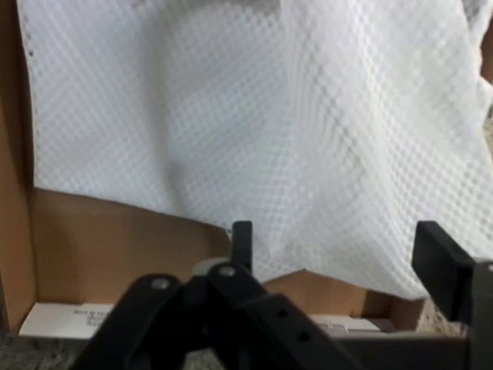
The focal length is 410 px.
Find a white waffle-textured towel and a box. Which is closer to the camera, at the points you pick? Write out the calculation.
White waffle-textured towel: at (282, 113), depth ≈ 25.9 cm
Box: at (79, 244), depth ≈ 34.0 cm
Compare the depths: 25.9 < 34.0
Answer: white waffle-textured towel
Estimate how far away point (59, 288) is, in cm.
35.2
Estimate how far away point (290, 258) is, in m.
0.286
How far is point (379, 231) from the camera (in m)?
0.261
